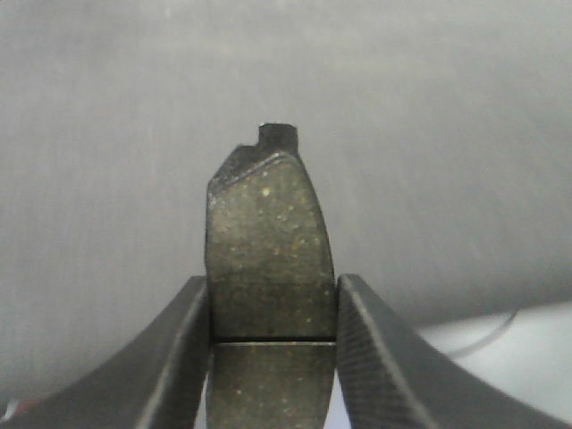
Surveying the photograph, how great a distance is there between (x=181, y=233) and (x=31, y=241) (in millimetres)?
117

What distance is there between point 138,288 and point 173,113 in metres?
0.18

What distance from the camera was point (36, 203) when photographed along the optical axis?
36.7 centimetres

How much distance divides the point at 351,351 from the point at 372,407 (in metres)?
0.02

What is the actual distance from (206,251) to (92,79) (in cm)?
39.9

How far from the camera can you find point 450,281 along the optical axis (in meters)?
0.32

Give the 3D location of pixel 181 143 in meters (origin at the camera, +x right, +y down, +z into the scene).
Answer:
(-0.082, -0.048, 0.402)

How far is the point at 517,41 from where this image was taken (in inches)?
19.56

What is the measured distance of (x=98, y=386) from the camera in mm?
71

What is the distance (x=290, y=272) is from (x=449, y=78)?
0.41 metres

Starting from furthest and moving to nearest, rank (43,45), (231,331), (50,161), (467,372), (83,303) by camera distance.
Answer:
(43,45) > (50,161) > (83,303) > (231,331) > (467,372)

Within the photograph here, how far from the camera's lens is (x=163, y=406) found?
6.7 centimetres

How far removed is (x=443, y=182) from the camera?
0.37 m

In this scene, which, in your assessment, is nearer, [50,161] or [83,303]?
[83,303]

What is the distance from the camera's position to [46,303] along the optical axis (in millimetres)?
321

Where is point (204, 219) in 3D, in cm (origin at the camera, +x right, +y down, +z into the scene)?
(-5.4, 1.9, 35.2)

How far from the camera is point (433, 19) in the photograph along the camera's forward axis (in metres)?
0.52

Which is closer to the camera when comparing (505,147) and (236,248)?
(236,248)

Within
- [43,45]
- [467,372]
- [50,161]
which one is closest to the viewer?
[467,372]

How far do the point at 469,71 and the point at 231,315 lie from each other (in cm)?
44.3

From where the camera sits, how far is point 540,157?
1.280 feet

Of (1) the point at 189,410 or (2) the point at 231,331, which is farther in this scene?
(2) the point at 231,331

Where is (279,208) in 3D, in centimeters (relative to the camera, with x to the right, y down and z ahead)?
(0.2, 0.3, 11.7)
